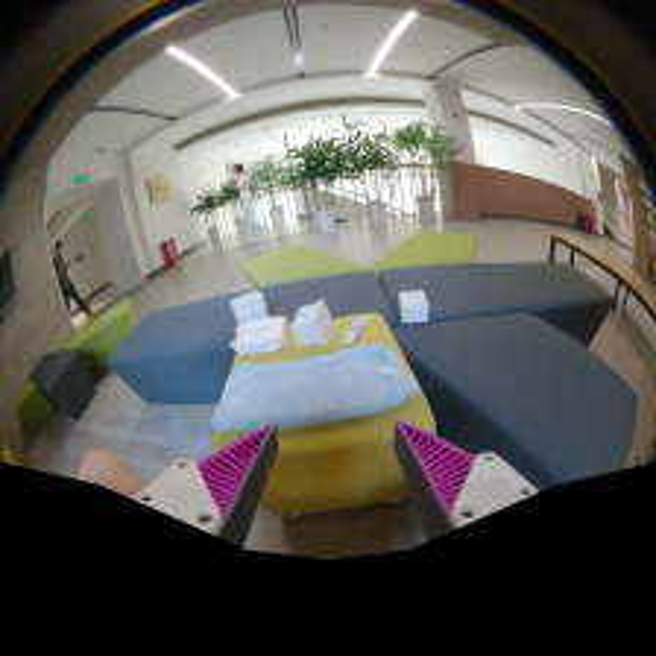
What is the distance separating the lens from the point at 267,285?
1233mm

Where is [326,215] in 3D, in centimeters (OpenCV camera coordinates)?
(-3.0, -183.9, 392.7)

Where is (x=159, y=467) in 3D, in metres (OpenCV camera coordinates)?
(-0.724, 0.599, 0.786)

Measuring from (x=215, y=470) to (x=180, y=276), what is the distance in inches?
177.13

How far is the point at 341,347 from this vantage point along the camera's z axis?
619 millimetres

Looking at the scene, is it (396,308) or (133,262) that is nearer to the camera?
(396,308)

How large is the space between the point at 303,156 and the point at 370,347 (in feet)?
13.221

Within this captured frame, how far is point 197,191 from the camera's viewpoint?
19.251 ft

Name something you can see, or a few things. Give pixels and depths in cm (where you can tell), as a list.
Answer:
- person (62,279)
- yellow table (338,464): 41.3 cm
- light blue towel (317,385): 48.8 cm

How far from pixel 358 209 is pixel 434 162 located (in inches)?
72.91

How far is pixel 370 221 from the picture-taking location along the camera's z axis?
4126 millimetres

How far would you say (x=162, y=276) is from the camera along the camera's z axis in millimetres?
4161

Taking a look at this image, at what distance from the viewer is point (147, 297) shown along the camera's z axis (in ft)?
10.672

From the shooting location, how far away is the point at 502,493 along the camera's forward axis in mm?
61

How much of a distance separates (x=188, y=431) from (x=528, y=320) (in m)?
1.403

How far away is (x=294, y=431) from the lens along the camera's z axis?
0.427 m

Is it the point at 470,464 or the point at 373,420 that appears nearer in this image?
the point at 470,464
